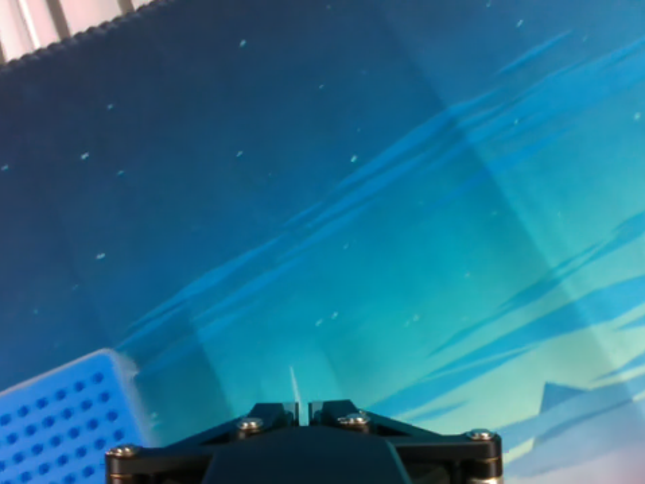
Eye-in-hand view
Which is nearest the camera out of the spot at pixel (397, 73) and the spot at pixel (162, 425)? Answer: Out of the spot at pixel (397, 73) and the spot at pixel (162, 425), closest to the camera is the spot at pixel (162, 425).
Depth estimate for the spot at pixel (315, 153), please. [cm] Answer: The depth at the spot at pixel (315, 153) is 33.8 cm.
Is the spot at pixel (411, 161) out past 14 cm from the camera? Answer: Yep
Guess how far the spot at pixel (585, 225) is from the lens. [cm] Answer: The camera sees the spot at pixel (585, 225) at a depth of 32.8 cm.
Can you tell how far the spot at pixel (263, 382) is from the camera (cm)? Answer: The distance between the lens and the spot at pixel (263, 382) is 30.6 cm.
